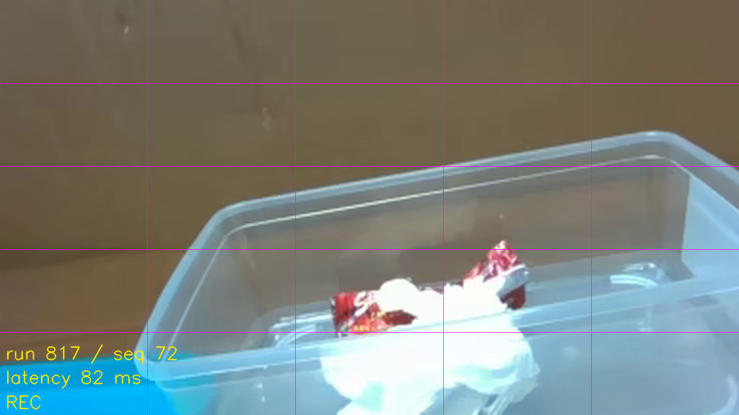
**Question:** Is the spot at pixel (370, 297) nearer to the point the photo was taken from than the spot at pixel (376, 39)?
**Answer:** yes

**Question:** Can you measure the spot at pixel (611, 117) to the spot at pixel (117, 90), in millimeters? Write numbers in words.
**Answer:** four hundred seventy-five millimetres

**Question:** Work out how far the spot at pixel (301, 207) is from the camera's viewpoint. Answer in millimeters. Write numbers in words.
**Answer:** four hundred thirty-seven millimetres

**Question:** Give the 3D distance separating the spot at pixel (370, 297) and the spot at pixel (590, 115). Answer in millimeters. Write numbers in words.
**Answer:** three hundred six millimetres

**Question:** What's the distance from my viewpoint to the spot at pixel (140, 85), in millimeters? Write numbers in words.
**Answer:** six hundred eight millimetres

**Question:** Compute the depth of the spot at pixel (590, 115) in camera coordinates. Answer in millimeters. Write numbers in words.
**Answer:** five hundred eighty-eight millimetres

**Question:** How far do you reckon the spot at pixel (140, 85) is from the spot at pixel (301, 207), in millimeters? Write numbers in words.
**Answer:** two hundred seventy millimetres

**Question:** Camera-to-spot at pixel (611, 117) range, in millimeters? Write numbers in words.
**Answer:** five hundred eighty-eight millimetres

